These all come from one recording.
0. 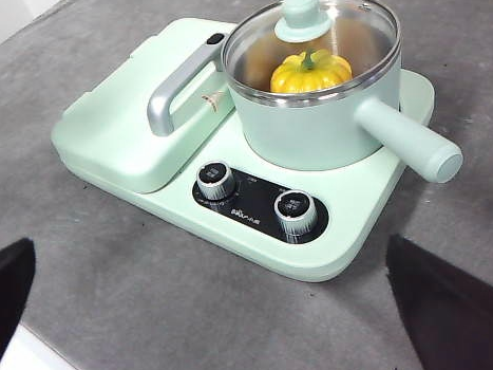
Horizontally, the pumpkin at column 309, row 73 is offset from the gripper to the right.
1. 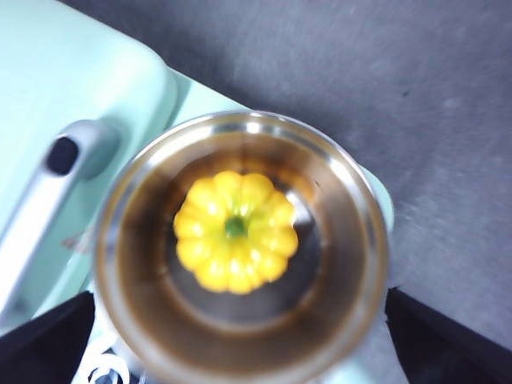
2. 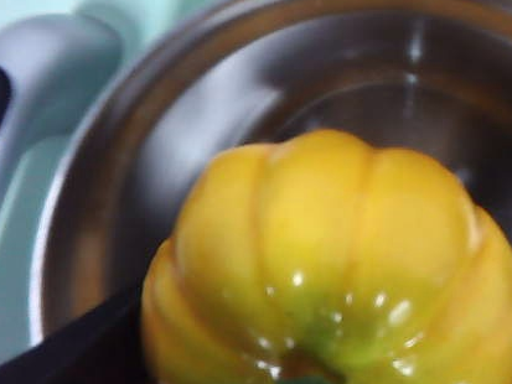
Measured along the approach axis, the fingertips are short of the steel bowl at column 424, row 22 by 5 centimeters.
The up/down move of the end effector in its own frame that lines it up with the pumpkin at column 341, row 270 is 3 centimeters up.
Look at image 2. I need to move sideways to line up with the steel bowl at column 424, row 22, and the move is 2 centimeters to the right.
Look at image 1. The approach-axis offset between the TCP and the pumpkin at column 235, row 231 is 11 centimeters.
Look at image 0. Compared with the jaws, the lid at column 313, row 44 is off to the right.
